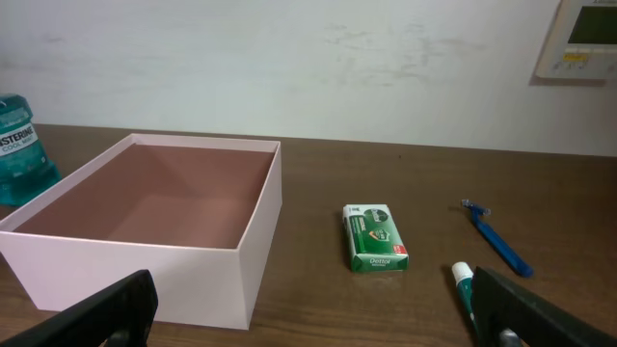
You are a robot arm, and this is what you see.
1. Is 45cm more than the distance from the fingertips to the green soap pack?
Yes
